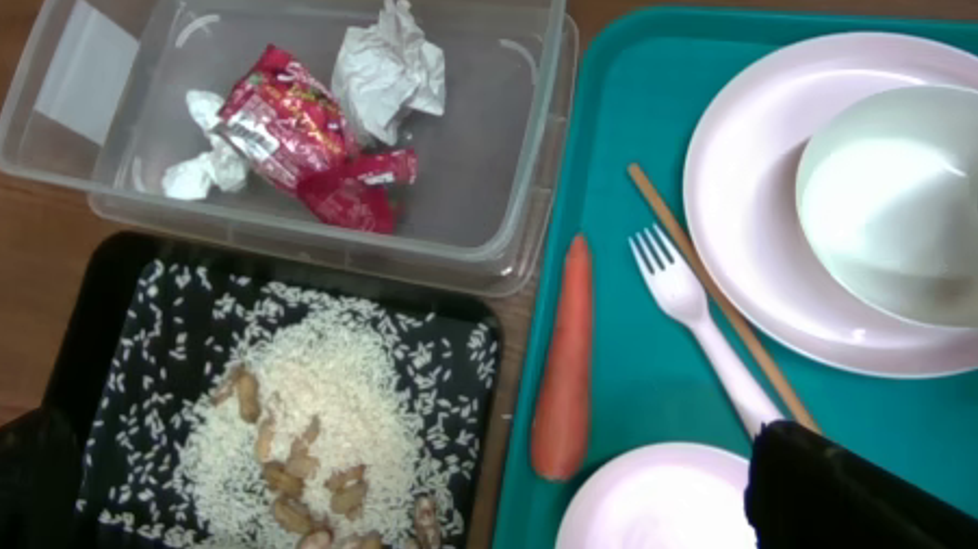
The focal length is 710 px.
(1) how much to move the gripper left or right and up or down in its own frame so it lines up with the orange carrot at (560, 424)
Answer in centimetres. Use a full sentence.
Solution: Aligning the claw with the orange carrot at (560, 424) in the end effector's frame takes 7.4 centimetres to the right and 19.0 centimetres down.
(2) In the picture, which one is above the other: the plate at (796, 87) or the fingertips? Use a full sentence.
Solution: The plate at (796, 87) appears above the fingertips in the picture.
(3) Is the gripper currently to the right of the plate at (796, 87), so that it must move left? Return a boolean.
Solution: False
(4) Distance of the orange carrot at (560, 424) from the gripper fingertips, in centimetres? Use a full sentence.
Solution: Distance from the claw tips to the orange carrot at (560, 424) is estimated at 28.7 centimetres.
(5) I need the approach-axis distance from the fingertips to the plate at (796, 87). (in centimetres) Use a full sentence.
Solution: Looking down the gripper's axis, the fingertips are behind the plate at (796, 87) by 31.5 centimetres.
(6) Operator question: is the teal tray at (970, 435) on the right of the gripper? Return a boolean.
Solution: True
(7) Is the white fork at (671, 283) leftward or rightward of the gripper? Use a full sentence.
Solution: Horizontally, the white fork at (671, 283) is offset from the gripper to the right.
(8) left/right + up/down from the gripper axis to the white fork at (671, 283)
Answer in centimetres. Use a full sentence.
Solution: Aligning the claw with the white fork at (671, 283) in gripper coordinates takes 13.9 centimetres to the right and 13.7 centimetres down.
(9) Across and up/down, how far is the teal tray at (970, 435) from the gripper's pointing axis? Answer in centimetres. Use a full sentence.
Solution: The alignment correction needed for the teal tray at (970, 435) in the tool frame is 26.6 centimetres to the right and 17.7 centimetres down.
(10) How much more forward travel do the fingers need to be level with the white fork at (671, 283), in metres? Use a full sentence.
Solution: The forward distance from the fingertips along the tool axis to the white fork at (671, 283) is 0.254 metres.
